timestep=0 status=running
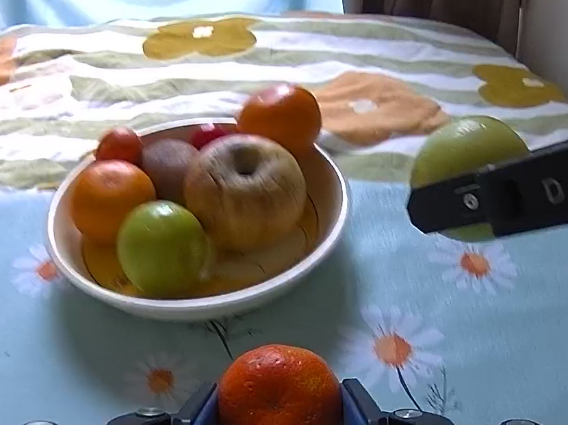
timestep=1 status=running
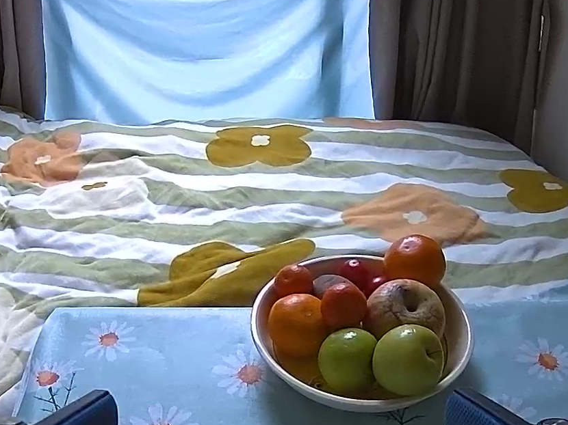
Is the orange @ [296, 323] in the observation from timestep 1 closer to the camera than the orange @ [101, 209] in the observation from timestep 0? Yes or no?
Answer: No.
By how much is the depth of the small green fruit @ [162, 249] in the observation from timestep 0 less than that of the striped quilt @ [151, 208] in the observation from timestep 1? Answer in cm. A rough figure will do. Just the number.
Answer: 78
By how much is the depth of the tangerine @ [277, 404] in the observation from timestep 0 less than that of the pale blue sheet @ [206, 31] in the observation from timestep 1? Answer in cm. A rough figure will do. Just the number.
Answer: 140
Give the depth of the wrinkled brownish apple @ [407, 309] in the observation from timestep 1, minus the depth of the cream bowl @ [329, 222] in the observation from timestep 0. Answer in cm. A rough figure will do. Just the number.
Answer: 10
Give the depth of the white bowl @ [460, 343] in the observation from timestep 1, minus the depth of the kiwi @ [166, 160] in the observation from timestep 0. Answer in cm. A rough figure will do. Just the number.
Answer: 9
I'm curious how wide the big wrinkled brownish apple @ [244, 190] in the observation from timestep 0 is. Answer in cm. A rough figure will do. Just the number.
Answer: 7
